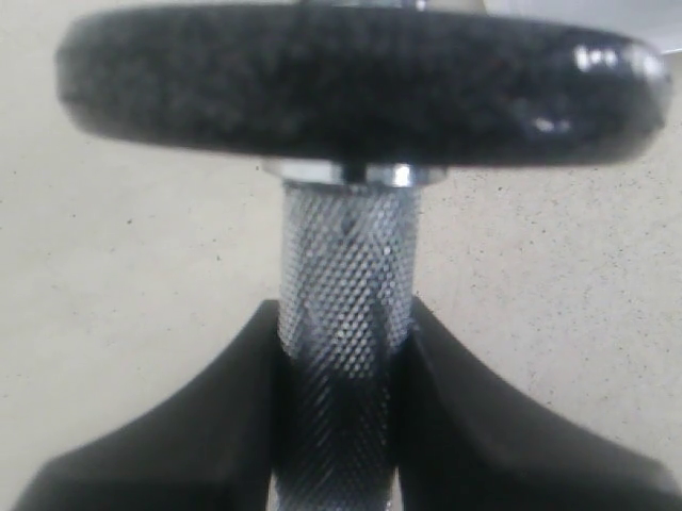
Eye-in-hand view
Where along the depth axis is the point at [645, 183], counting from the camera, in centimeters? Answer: Looks like 21.1 cm.
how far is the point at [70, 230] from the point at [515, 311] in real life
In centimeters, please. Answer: Somewhere around 17.8 cm.
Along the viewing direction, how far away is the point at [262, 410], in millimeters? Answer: Estimated at 89 mm.
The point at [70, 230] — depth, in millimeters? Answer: Depth: 212 mm.
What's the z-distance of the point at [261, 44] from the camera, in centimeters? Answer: Around 6.4 cm.
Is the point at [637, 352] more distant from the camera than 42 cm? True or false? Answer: false
